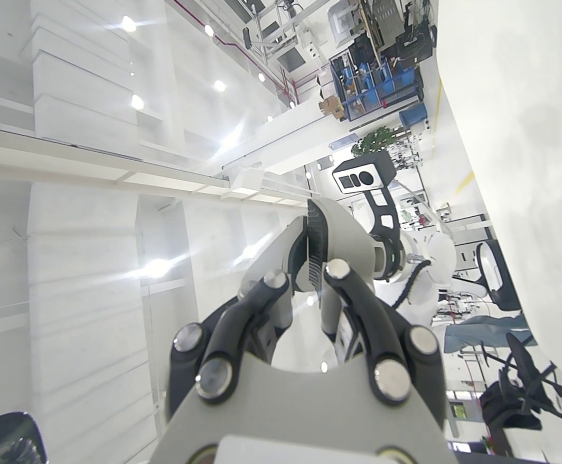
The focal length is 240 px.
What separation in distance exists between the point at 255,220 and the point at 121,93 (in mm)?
3606

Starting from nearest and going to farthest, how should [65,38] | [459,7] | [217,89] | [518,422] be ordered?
[459,7] → [518,422] → [65,38] → [217,89]

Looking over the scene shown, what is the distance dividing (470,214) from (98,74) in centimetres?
590.0

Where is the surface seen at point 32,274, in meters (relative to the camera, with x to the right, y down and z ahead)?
(-3.330, 0.542, 3.694)

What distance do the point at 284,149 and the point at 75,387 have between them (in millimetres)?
5302

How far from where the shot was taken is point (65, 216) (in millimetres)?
3963

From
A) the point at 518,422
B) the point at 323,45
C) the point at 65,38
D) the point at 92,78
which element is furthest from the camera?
the point at 323,45

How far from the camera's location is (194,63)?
202.27 inches

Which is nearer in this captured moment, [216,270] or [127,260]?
[127,260]

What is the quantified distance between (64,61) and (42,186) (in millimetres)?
1750

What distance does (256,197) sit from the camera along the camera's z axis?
239.66 inches

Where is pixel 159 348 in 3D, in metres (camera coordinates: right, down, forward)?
(-2.026, 1.955, 4.519)

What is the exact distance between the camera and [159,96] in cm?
429.9

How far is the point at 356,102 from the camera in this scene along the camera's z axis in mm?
4273

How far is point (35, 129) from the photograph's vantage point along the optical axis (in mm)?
3208

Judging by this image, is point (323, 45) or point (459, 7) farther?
point (323, 45)

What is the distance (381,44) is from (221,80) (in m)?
4.116

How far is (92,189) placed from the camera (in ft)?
13.727

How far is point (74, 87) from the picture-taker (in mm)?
3420

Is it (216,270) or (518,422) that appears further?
(216,270)

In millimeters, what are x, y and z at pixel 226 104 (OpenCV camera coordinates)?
(-1339, -3270, 5902)

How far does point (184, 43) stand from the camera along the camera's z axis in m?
4.957

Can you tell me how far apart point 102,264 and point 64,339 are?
1061mm
